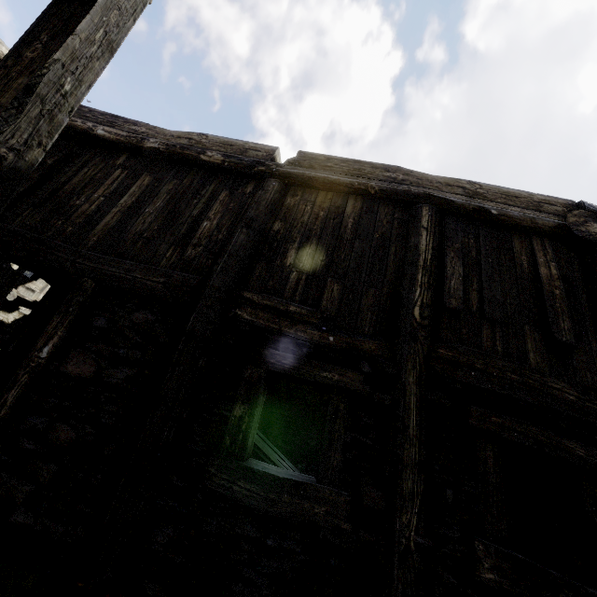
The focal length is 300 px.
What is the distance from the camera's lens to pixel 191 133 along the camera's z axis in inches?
212

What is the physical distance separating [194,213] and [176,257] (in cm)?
83

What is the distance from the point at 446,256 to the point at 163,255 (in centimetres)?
383

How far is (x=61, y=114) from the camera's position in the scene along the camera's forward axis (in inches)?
78.7

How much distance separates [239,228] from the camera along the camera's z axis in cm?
416

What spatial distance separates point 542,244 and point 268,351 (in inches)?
156

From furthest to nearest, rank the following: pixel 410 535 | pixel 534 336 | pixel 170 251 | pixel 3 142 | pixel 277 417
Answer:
pixel 277 417, pixel 170 251, pixel 534 336, pixel 410 535, pixel 3 142

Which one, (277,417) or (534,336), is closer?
(534,336)

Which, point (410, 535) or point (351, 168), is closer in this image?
point (410, 535)

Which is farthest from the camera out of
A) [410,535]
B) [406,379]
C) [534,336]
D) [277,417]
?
[277,417]

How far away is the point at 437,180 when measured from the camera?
4750 mm

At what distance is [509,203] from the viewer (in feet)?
14.7

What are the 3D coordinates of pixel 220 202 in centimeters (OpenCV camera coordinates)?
(-119, -147, 458)

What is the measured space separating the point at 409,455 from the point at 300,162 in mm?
4467

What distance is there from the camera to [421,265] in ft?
12.6

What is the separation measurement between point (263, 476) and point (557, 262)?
450 centimetres

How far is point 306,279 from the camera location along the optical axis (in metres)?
3.91

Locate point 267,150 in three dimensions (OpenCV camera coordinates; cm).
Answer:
(-54, -256, 517)

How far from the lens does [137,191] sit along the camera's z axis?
4.73 metres

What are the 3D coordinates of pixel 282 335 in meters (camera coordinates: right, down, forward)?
(-0.19, 0.44, 3.55)

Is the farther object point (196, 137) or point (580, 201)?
point (196, 137)

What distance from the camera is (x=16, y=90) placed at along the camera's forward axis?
1.76 meters

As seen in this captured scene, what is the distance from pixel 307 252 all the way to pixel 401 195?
1.75 meters
